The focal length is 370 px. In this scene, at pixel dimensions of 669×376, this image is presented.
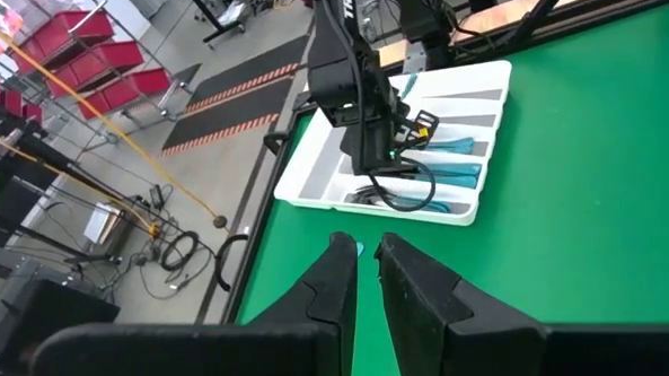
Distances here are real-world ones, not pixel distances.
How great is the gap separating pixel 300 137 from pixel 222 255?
114.7 centimetres

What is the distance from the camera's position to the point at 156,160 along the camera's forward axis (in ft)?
11.210

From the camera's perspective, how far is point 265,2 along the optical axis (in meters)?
4.349

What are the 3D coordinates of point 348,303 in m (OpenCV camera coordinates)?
(0.003, 0.022, 0.069)

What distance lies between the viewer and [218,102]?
346.8 cm

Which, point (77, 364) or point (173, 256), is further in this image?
point (173, 256)

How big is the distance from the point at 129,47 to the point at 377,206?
3815 millimetres

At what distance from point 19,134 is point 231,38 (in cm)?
268.6

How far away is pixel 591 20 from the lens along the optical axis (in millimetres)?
607

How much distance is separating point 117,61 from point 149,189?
130.7cm

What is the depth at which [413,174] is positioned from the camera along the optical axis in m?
0.616

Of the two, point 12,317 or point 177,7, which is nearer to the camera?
point 12,317

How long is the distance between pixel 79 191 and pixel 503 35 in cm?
345.4

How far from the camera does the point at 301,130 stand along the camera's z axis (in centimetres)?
88.1

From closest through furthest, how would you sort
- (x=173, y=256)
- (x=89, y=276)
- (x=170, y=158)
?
(x=173, y=256)
(x=89, y=276)
(x=170, y=158)

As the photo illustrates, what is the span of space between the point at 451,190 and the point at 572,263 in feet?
0.596

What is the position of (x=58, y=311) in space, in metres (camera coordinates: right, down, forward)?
(-1.586, 0.706, 2.061)

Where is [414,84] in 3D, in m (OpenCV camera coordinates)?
(0.153, -0.198, 0.699)

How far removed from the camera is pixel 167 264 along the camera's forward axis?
2.376 meters

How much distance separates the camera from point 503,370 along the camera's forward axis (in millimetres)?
43

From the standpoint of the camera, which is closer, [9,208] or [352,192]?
[352,192]

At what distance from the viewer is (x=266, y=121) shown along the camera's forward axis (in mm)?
2778

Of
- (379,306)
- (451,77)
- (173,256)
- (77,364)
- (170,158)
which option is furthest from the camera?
(170,158)
